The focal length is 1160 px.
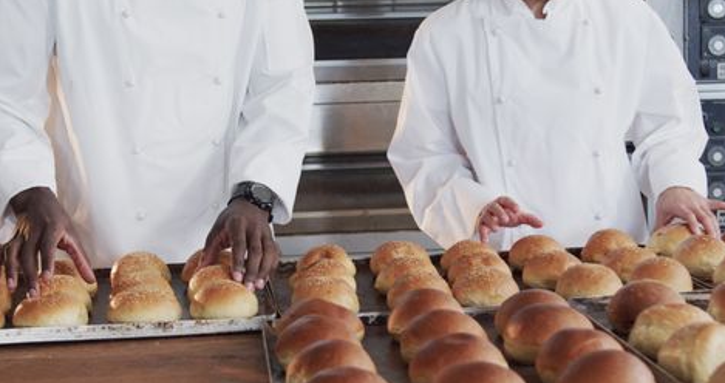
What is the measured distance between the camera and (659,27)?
2960mm

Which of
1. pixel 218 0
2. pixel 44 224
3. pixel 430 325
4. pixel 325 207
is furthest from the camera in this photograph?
pixel 325 207

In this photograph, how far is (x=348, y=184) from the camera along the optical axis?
3.93m

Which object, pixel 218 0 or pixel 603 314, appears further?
pixel 218 0

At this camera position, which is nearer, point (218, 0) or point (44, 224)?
point (44, 224)

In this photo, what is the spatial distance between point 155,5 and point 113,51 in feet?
0.46

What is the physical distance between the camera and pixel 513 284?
2.06 metres

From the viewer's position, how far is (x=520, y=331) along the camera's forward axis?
171 cm

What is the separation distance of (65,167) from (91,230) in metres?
0.16

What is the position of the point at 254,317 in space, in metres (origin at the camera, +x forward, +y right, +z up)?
(1.96, -0.18, -0.21)

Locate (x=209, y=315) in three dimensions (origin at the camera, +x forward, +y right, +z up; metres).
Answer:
(1.96, -0.26, -0.21)

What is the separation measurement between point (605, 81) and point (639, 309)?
118cm

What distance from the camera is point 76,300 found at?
2000mm

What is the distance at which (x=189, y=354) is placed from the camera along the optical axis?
1.83 meters

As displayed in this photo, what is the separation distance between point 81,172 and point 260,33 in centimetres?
52

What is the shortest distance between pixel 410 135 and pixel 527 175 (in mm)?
310

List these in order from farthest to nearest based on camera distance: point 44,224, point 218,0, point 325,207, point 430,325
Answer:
point 325,207
point 218,0
point 44,224
point 430,325

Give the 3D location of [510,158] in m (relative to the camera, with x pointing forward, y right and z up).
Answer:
(2.88, 0.37, 0.08)

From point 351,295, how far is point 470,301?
208mm

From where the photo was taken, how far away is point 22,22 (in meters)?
2.54

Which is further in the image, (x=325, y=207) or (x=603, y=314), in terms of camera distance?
(x=325, y=207)

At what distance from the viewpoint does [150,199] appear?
265 centimetres

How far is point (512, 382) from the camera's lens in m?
1.45
